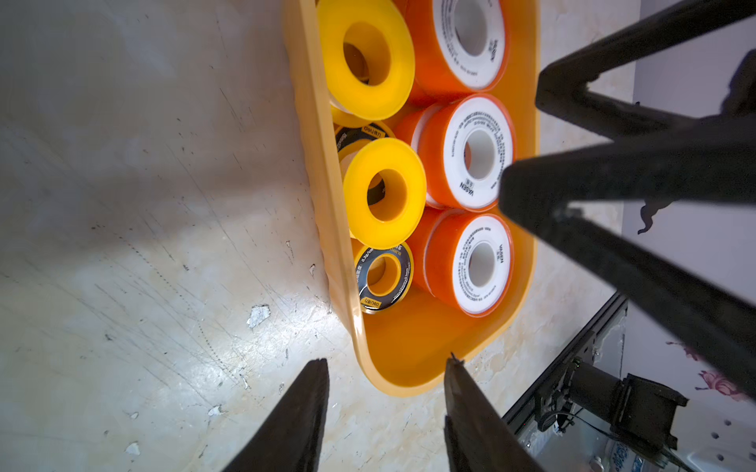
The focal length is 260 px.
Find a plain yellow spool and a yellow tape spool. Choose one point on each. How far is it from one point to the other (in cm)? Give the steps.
Plain yellow spool: pixel (382, 223), depth ≈ 14.3 cm
Yellow tape spool: pixel (368, 25), depth ≈ 12.8 cm
Offset in the image plane ≈ 9.0 cm
Depth offset = 14.3 - 12.8 = 1.5 cm
Total distance = sqrt(offset in the image plane^2 + depth offset^2) = sqrt(9.0^2 + 1.5^2) = 9.1 cm
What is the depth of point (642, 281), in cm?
6.1
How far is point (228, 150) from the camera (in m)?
0.138
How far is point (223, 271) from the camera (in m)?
0.144
